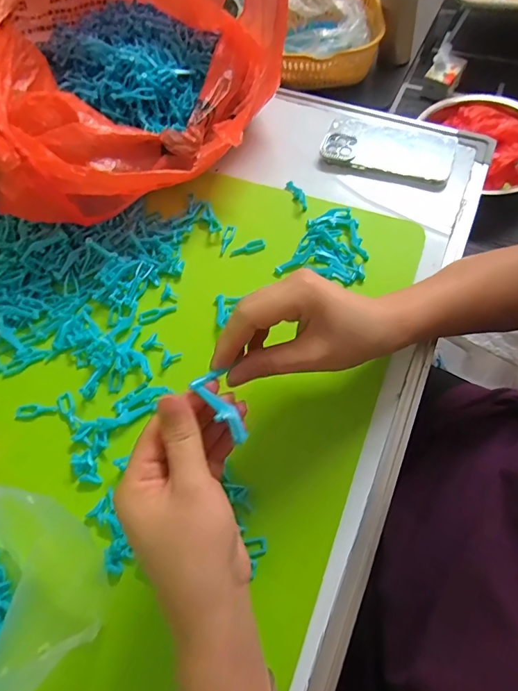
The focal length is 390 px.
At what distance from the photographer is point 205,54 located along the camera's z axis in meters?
0.48

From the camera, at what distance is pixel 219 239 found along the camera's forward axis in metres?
0.44

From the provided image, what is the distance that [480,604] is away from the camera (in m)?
0.26

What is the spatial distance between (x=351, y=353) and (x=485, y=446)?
0.18 meters

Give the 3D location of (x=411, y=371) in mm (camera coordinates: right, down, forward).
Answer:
(144, 21, 346)

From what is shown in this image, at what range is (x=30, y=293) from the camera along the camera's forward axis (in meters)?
0.44

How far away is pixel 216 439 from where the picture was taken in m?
0.30

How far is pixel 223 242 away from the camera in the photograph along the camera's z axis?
43.6 cm

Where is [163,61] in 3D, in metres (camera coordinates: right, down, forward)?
(-0.116, -0.361, 0.477)

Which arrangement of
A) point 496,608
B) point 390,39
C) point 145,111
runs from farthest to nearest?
point 390,39 → point 145,111 → point 496,608

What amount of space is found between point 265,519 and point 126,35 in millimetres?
586

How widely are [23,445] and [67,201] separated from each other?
231mm

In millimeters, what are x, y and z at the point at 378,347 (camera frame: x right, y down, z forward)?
(91, -1, 282)

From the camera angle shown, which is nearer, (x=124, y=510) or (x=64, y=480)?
(x=124, y=510)

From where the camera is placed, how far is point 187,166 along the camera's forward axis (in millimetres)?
428

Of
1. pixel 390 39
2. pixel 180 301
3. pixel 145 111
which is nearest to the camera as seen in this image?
pixel 180 301

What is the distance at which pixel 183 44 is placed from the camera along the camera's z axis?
0.49 metres

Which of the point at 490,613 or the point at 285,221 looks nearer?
the point at 490,613

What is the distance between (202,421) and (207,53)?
465mm

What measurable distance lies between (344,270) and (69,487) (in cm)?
31.3

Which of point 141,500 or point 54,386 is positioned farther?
point 54,386

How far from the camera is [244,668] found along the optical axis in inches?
9.29

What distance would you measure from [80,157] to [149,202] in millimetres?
88
